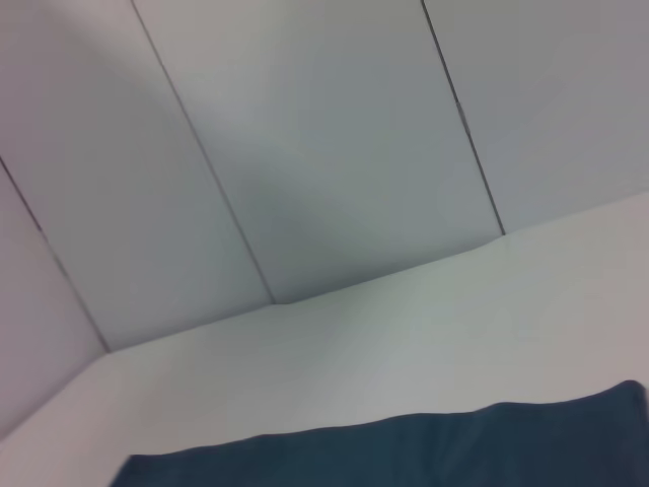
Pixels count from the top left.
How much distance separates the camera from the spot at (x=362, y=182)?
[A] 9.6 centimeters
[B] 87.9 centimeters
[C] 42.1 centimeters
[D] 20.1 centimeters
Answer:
B
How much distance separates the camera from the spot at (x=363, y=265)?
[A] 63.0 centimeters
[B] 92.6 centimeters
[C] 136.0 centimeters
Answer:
B
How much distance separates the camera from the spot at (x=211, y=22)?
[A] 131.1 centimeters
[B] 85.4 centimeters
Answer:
B
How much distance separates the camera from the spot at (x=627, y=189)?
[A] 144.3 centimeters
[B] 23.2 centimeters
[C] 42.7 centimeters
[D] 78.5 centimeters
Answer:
D
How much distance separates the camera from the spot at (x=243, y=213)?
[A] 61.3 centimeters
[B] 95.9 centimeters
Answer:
B
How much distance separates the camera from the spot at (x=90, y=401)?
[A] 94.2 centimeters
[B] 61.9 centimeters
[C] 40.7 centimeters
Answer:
A
